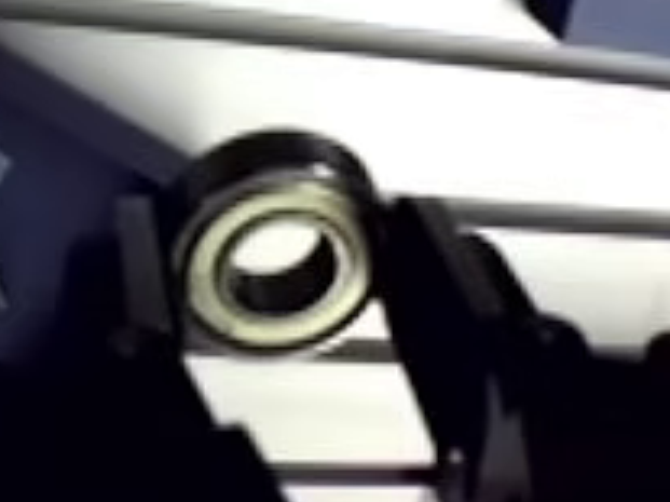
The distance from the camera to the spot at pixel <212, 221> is 6.7 in.
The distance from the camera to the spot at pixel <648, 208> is 15.6 in.
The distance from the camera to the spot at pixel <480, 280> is 6.2 in.
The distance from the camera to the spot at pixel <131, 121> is 13.0 in.
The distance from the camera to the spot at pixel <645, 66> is 14.7 in.
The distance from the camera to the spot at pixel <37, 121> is 12.6 in.
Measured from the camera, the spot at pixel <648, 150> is 15.0 in away.
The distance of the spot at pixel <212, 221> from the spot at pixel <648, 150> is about 9.6 in.
